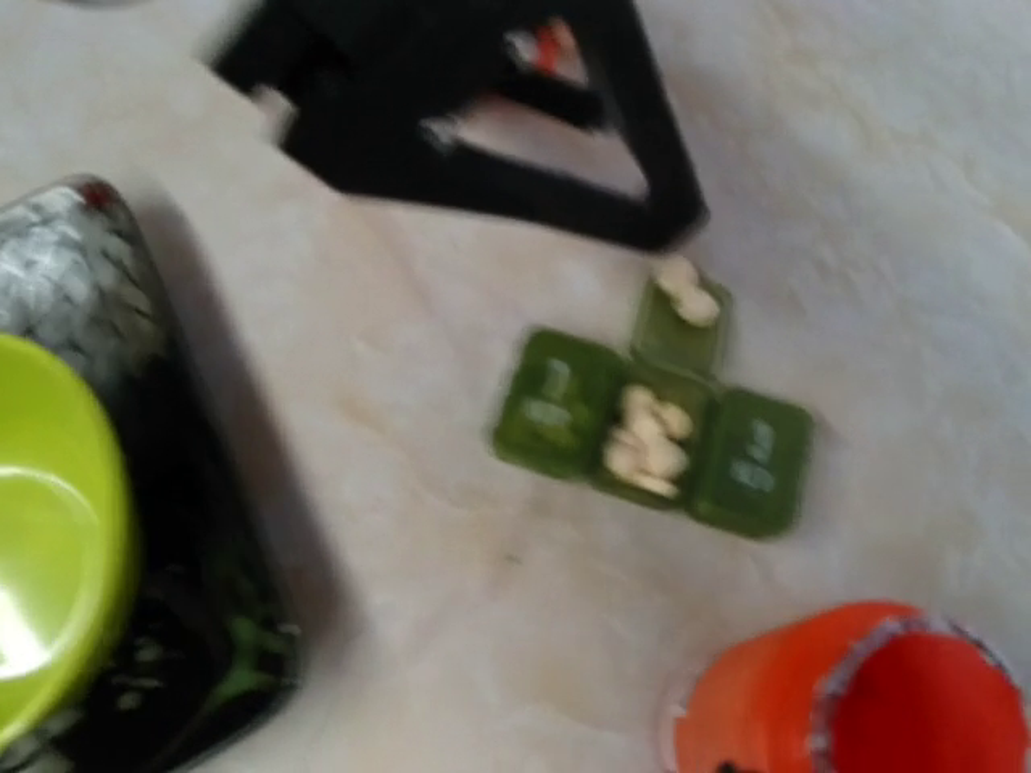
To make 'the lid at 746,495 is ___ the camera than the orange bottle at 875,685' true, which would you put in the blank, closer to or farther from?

farther from

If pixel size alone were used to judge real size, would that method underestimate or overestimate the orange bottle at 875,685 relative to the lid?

overestimate

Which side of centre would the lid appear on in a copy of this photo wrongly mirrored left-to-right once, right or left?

left

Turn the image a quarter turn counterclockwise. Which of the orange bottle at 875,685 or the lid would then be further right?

the orange bottle

